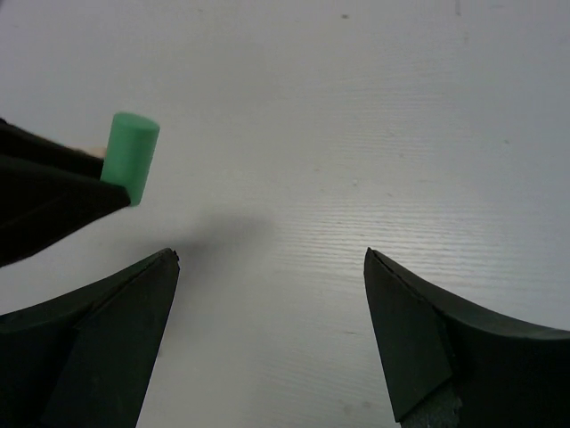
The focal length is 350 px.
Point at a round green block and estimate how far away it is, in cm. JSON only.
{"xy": [134, 137], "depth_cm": 22.5}
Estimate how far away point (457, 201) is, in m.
0.281
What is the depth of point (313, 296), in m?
0.299
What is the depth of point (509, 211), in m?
0.265
